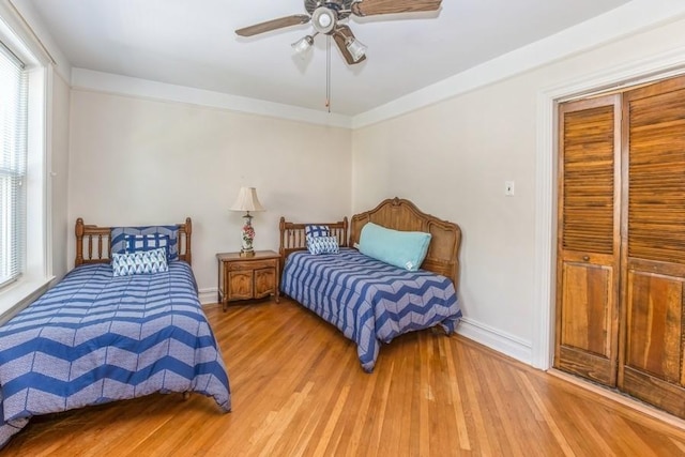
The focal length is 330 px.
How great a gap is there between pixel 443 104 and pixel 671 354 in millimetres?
2482

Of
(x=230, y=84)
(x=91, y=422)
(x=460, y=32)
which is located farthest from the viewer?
(x=230, y=84)

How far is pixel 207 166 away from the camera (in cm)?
370

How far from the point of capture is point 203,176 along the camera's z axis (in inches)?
145

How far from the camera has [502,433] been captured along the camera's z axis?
1.71m

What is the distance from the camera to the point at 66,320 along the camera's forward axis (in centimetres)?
170

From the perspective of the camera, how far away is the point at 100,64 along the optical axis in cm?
299

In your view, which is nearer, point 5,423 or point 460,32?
point 5,423

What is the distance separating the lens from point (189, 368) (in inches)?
70.2

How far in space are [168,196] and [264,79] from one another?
1.57m

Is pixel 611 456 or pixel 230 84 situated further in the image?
pixel 230 84

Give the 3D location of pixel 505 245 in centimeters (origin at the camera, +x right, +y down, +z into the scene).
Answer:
(131, 14, 268)

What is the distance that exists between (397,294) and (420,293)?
0.24 metres

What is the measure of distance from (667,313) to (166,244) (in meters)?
3.83

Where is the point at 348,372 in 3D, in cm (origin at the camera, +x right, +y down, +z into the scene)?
(4, 100, 232)

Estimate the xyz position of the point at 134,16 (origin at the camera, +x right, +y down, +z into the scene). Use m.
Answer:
(-1.37, -1.39, 2.20)

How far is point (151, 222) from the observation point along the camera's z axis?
11.3 ft

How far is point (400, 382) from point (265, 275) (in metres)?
2.01

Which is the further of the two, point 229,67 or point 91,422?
point 229,67

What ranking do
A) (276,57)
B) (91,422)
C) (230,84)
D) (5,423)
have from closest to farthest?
(5,423) → (91,422) → (276,57) → (230,84)

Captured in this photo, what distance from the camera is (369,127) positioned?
169 inches

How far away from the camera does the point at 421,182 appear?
349 centimetres

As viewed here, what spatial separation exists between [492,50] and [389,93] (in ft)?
4.01
